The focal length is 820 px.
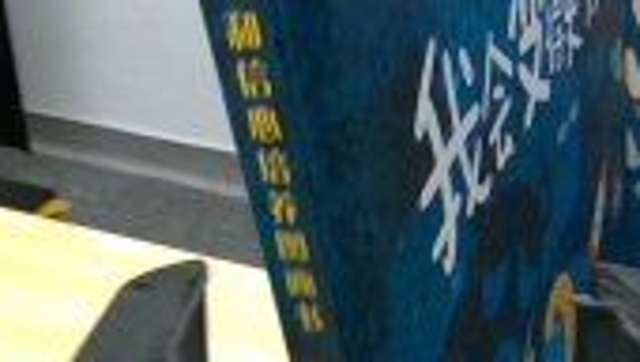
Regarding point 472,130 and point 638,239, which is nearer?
point 472,130

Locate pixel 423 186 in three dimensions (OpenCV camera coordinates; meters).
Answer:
(0.012, 0.001, 0.094)

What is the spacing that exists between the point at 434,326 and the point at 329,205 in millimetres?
34

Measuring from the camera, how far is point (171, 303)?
0.09 meters

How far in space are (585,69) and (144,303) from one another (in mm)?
162

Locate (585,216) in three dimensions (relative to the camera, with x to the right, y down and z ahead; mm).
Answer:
(74, 10, 226)

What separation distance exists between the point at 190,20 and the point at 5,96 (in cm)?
37.6

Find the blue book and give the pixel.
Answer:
(434, 197)

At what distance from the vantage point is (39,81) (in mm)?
1858

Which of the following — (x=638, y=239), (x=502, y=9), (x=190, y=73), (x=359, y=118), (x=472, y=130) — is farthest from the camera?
(x=190, y=73)

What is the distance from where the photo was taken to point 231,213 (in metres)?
1.68

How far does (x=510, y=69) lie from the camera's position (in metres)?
0.15

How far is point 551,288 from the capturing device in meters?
0.19

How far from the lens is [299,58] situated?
0.07 m

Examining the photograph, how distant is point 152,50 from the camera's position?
1702 mm

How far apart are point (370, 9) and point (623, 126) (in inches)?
8.75

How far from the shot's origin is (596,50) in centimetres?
23.0

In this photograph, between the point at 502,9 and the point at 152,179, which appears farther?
the point at 152,179
